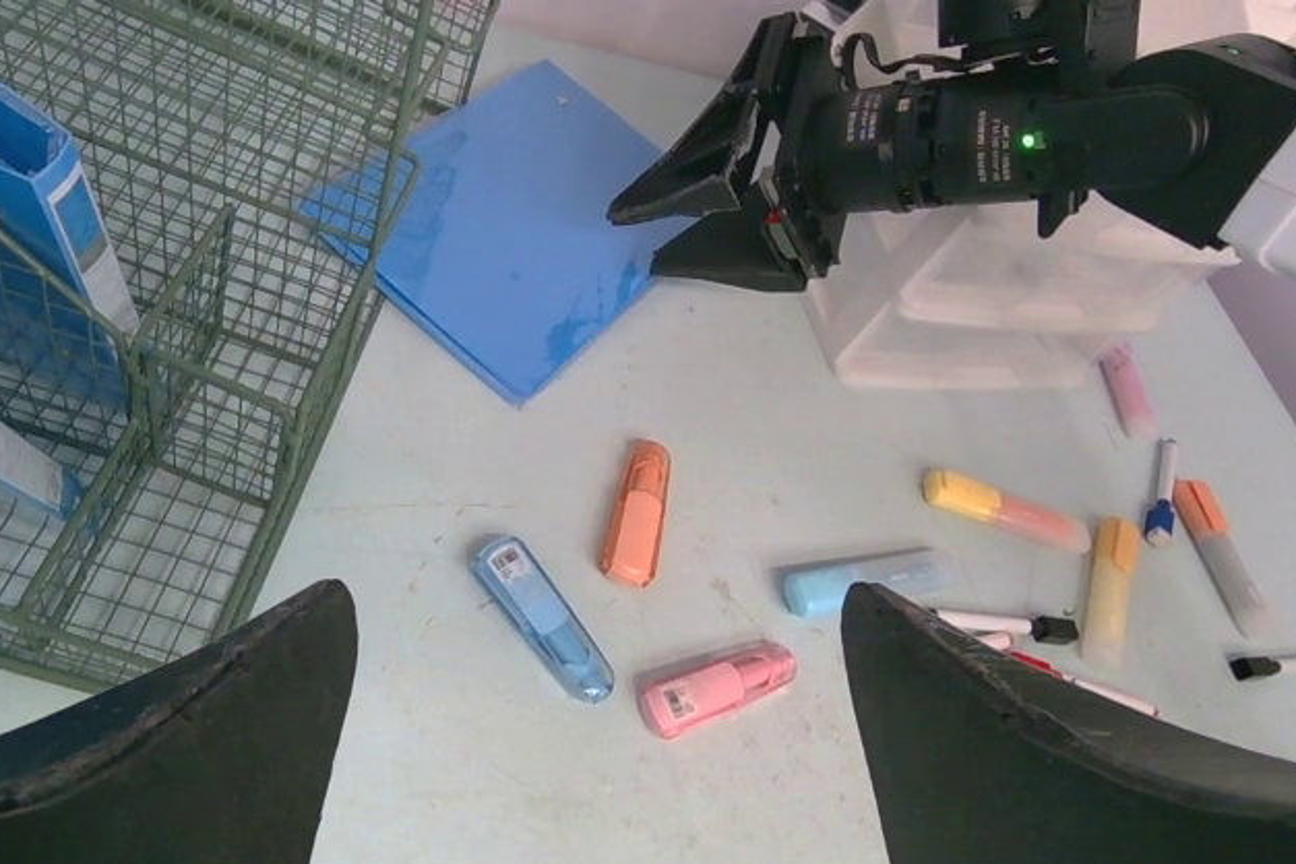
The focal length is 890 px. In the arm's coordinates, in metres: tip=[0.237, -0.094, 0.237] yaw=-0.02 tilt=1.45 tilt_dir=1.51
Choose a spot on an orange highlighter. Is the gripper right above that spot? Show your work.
Orange highlighter: at (637, 526)
Where the gripper would land: (385, 854)
Gap right in the image: about 0.100 m
Gap up in the image: about 0.156 m
Image right, in the arm's axes = (cos(yaw), sin(yaw)) = (cos(-0.02), sin(-0.02)) = (1.000, -0.020)
Image up, in the arm's axes = (-sin(yaw), cos(yaw)) = (0.020, 1.000)
Move = gap right * image right + gap up * image up = 0.100 * (1.000, -0.020) + 0.156 * (0.020, 1.000) = (0.103, 0.154) m
New position = tip + move = (0.237, -0.094) + (0.103, 0.154) = (0.340, 0.060) m
Distance to move = sqrt(0.103^2 + 0.154^2) = 0.185 m
Lined up (within 0.02 m)? 0.185 >= 0.02, so no
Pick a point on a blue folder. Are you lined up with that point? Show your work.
Blue folder: at (509, 267)
Where the gripper would land: (385, 854)
Gap right in the image: about 0.028 m
Gap up in the image: about 0.313 m
Image right, in the arm's axes = (cos(yaw), sin(yaw)) = (cos(-0.02), sin(-0.02)) = (1.000, -0.020)
Image up, in the arm's axes = (-sin(yaw), cos(yaw)) = (0.020, 1.000)
Move = gap right * image right + gap up * image up = 0.028 * (1.000, -0.020) + 0.313 * (0.020, 1.000) = (0.034, 0.312) m
New position = tip + move = (0.237, -0.094) + (0.034, 0.312) = (0.271, 0.218) m
Distance to move = sqrt(0.034^2 + 0.312^2) = 0.314 m
Lined up (within 0.02 m)? 0.314 >= 0.02, so no
